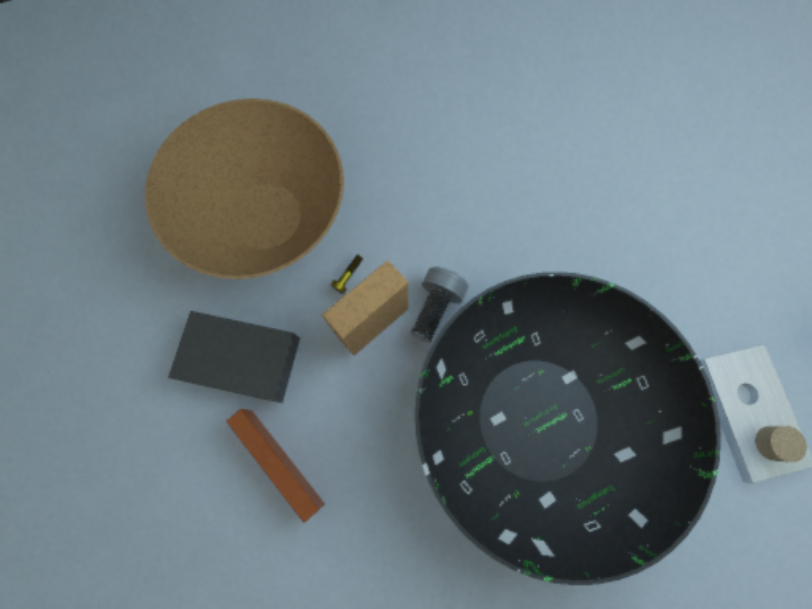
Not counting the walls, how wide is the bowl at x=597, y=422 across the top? around 20.2 cm
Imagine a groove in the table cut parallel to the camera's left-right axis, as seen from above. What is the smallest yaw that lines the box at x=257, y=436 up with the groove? around 49 deg
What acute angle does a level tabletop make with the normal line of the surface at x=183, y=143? around 29 deg
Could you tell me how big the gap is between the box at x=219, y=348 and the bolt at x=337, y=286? around 5.2 cm
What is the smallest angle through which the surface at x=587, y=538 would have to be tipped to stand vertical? around 37 deg
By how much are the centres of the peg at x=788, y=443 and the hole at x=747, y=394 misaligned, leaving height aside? around 4.1 cm
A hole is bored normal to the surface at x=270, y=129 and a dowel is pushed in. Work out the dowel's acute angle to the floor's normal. around 55 deg
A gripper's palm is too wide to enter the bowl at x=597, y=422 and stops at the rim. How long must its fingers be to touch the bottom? around 7.5 cm
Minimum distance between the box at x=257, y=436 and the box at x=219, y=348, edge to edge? around 1.1 cm
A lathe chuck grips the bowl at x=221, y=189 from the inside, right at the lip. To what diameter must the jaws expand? around 15.4 cm
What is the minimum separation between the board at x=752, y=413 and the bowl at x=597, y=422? around 6.2 cm
